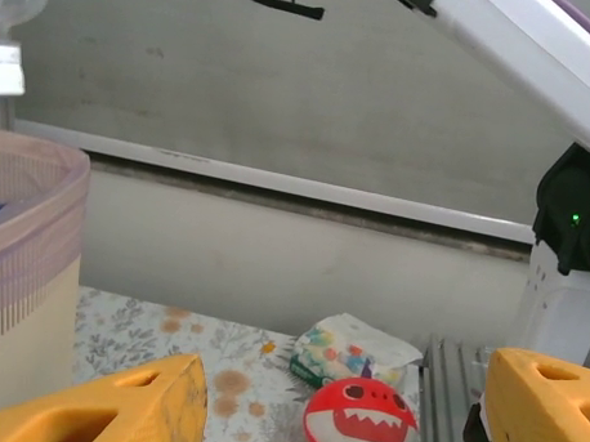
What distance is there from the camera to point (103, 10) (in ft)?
2.508

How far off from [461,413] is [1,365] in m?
0.554

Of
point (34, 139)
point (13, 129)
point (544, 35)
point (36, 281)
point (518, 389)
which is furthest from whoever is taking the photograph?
point (13, 129)

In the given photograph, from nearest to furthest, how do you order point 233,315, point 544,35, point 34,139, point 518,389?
point 518,389 → point 544,35 → point 34,139 → point 233,315

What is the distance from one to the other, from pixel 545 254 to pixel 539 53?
0.555ft

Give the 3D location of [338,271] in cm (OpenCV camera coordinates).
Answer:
(7.7, 8.7, 88.8)

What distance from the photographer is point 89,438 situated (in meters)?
0.078

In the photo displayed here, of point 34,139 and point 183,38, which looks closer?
point 34,139

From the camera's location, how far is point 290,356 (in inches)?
29.59

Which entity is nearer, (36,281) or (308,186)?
(36,281)

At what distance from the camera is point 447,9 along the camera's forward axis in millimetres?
293

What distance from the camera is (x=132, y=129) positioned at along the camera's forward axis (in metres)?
0.837

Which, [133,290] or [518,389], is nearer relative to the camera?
[518,389]

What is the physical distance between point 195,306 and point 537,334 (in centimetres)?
69.6

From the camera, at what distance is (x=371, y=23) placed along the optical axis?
692mm

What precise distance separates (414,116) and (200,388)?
0.695m

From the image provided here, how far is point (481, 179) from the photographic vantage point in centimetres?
75.7

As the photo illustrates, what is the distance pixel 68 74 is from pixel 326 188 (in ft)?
1.471

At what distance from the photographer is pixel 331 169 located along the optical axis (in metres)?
0.797

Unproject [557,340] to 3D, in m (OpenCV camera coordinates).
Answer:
(0.210, 0.096, 0.395)

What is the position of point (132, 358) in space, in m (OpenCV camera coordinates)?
(-0.215, 0.183, 0.706)

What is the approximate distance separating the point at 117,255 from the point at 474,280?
25.17 inches

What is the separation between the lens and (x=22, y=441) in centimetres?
7.0
